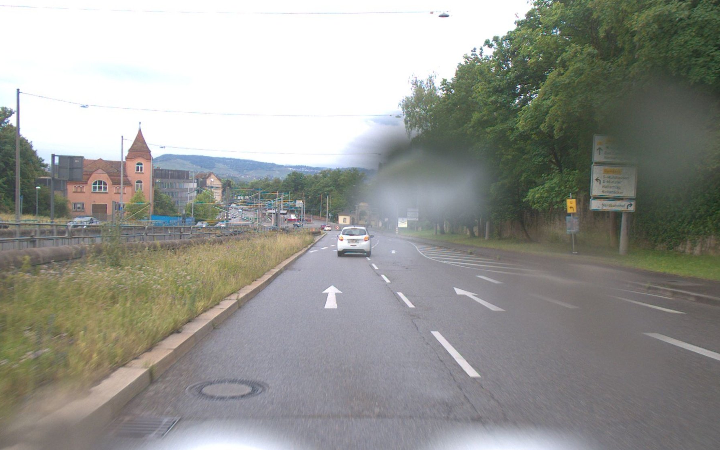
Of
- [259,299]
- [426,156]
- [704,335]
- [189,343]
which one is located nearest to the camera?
[189,343]

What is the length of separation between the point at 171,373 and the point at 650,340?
627 centimetres

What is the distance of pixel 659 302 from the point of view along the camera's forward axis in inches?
541

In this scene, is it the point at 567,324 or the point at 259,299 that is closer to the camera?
the point at 567,324

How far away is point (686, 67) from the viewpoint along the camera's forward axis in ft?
73.2

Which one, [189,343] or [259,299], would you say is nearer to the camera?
[189,343]

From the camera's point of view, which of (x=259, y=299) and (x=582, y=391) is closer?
(x=582, y=391)

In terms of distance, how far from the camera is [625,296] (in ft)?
48.8

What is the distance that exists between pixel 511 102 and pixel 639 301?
2995 centimetres

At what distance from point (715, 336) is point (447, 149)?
52.4 meters

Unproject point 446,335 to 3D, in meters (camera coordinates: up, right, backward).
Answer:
(-1.48, 1.22, -9.19)

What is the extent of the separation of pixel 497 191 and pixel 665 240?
45.6ft

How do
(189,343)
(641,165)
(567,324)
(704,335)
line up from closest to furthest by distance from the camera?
(189,343) → (704,335) → (567,324) → (641,165)

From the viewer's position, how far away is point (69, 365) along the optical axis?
5.49 meters

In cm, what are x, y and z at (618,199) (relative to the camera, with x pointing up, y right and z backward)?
(110, 1183, -2986)

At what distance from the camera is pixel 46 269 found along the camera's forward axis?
33.3ft

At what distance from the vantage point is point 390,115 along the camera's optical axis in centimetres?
5671

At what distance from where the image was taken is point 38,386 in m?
4.80

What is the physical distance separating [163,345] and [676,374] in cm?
552

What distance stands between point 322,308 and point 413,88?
60781mm

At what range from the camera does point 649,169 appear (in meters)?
32.3

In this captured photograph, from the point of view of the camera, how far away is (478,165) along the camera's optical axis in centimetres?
4961

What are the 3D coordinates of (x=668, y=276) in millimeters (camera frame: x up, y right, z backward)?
(-1422, 8915, -18812)
